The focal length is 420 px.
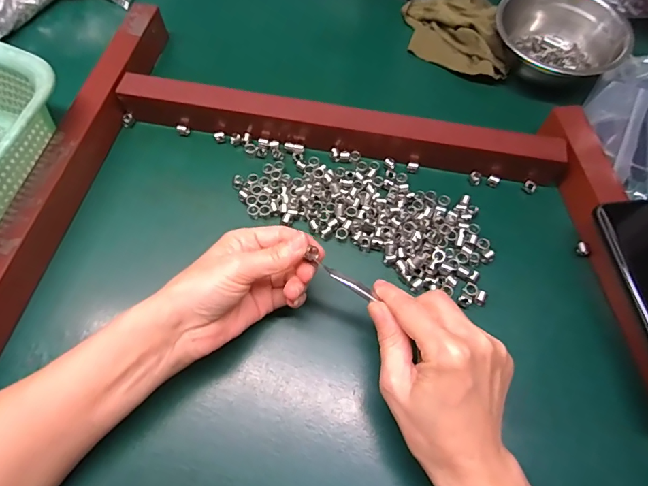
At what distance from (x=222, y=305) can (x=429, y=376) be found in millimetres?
130

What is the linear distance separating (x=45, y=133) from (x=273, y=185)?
0.193 metres

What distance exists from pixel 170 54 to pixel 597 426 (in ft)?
1.720

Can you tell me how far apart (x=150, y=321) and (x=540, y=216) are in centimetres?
33.0

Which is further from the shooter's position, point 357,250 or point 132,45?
point 132,45

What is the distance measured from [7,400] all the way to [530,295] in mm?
376

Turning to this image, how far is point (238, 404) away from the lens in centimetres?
29.9

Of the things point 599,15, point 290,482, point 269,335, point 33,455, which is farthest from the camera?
point 599,15

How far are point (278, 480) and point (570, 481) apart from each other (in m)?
0.198

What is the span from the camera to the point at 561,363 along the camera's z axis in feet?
1.036

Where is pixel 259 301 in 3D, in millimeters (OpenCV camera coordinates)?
(-47, 43, 303)

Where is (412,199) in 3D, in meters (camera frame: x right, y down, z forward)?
(0.078, -0.038, 0.369)

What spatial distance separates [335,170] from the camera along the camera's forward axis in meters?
0.382

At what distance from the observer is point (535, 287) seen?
0.349 meters

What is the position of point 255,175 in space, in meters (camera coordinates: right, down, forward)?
(-0.062, -0.061, 0.378)

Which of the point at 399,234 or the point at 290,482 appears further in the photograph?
the point at 399,234

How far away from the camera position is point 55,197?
1.113 feet

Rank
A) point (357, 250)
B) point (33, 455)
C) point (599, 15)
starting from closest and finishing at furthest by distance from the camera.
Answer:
point (33, 455) < point (357, 250) < point (599, 15)

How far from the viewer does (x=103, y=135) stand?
1.271 ft

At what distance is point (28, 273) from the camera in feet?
1.066

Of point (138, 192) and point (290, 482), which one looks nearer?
point (290, 482)

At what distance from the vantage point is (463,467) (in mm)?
221

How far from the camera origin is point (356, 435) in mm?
291
